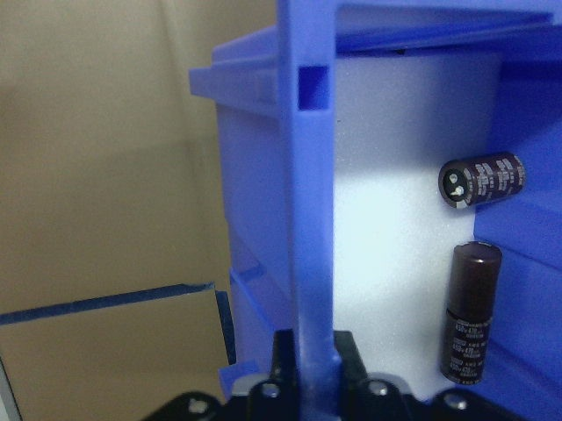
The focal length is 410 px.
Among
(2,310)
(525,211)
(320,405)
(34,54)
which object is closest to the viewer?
(320,405)

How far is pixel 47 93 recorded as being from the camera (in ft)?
0.98

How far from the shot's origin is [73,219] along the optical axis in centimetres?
31.9

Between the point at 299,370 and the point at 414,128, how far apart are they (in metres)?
0.15

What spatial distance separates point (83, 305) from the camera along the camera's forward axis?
0.33m

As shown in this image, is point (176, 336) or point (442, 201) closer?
point (442, 201)

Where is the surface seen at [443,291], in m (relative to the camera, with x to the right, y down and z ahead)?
(0.101, 0.052, 0.259)

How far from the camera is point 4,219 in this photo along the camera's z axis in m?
0.31

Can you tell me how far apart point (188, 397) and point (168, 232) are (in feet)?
0.78

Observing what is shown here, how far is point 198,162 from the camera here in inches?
12.68

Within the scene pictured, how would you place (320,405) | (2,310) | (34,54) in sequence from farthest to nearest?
(2,310) → (34,54) → (320,405)

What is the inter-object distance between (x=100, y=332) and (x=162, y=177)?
0.468ft

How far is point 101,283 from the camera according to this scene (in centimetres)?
33.2

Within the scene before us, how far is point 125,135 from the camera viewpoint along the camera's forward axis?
31.1cm

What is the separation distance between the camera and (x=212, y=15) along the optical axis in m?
0.30

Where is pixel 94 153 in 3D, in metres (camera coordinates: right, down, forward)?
(-0.146, -0.043, 0.311)

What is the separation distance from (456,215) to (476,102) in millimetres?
67

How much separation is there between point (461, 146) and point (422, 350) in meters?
0.14

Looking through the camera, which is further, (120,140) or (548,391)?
(120,140)

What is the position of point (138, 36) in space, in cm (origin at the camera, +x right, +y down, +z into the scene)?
(-10.8, -12.8, 29.8)

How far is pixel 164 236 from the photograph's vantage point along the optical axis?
33.1 centimetres

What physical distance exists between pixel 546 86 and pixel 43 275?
0.37 metres

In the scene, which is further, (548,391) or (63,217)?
(63,217)
